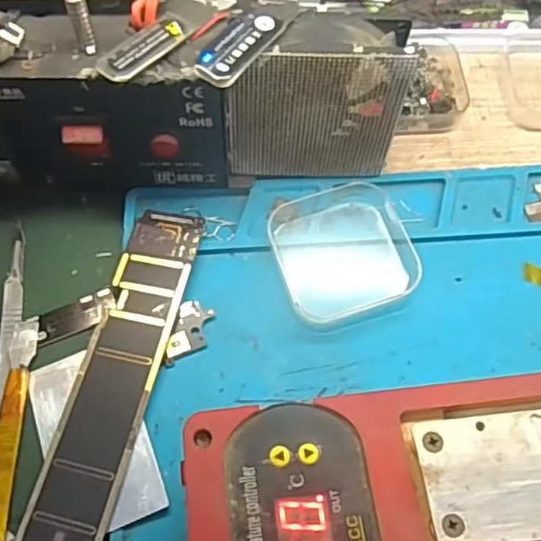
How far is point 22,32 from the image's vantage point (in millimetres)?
255

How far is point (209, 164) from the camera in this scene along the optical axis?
30.3cm

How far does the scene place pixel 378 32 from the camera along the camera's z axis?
10.61 inches

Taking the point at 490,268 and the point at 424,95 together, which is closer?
the point at 490,268

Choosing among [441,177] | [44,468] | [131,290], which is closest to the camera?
[44,468]

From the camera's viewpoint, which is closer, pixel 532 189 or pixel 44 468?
pixel 44 468

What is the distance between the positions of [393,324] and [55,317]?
0.163 meters

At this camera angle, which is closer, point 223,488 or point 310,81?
point 223,488

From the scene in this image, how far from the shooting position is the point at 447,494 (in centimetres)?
20.0

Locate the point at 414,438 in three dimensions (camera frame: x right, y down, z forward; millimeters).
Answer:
(48, 57, 209)

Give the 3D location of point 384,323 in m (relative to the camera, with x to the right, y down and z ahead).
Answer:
(0.053, 0.025, 0.291)

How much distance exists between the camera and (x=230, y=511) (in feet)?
0.654

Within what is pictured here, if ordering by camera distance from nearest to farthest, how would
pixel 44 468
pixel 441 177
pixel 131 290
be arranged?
pixel 44 468 → pixel 131 290 → pixel 441 177

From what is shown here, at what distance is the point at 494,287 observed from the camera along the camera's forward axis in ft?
0.989

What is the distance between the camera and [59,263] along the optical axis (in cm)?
30.7

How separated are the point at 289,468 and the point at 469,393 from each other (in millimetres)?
71

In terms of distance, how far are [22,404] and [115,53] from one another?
158 mm

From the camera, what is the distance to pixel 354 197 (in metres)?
0.319

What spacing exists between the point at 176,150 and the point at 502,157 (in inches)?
7.19

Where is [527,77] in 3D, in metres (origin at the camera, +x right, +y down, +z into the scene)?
(0.152, -0.115, 0.369)

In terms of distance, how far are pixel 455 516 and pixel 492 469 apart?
2.0 cm

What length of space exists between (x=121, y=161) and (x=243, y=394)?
0.126 meters

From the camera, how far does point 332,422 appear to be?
0.214 meters
